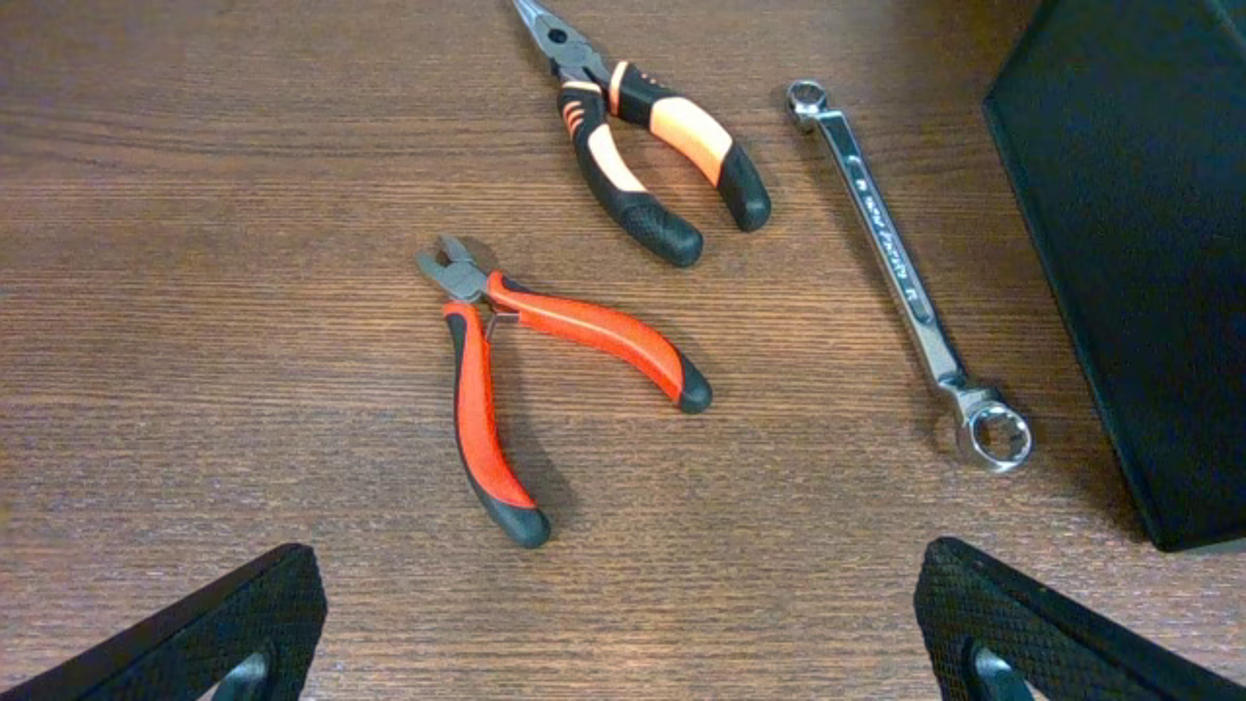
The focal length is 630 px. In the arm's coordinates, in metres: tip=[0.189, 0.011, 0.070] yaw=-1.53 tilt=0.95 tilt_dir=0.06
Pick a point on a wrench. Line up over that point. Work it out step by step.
Wrench: at (988, 419)
Going straight down, the gripper lands at: (625, 625)
Offset right in the image ≈ 0.109 m
Offset up in the image ≈ 0.059 m
Image right, in the arm's axes = (cos(yaw), sin(yaw)) = (cos(-1.53), sin(-1.53)) = (0.041, -0.999)
Image up, in the arm's axes = (-sin(yaw), cos(yaw)) = (0.999, 0.041)
Move = offset right × image right + offset up × image up = 0.109 × (0.041, -0.999) + 0.059 × (0.999, 0.041) = (0.063, -0.106) m
Target = tip + move = (0.189, 0.011) + (0.063, -0.106) = (0.252, -0.095) m
Distance to move = √(0.063² + (-0.106)²) = 0.123 m
Lined up before the move (within 0.02 m)? 0.123 ≥ 0.02, so no
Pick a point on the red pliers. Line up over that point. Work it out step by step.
Red pliers: at (581, 322)
Going straight down, the gripper lands at: (625, 625)
Offset right in the image ≈ -0.014 m
Offset up in the image ≈ 0.088 m
Image right, in the arm's axes = (cos(yaw), sin(yaw)) = (cos(-1.53), sin(-1.53)) = (0.041, -0.999)
Image up, in the arm's axes = (-sin(yaw), cos(yaw)) = (0.999, 0.041)
Move = offset right × image right + offset up × image up = -0.014 × (0.041, -0.999) + 0.088 × (0.999, 0.041) = (0.087, 0.018) m
Target = tip + move = (0.189, 0.011) + (0.087, 0.018) = (0.276, 0.029) m
Distance to move = √(0.087² + 0.018²) = 0.089 m
Lined up before the move (within 0.02 m)? 0.089 ≥ 0.02, so no
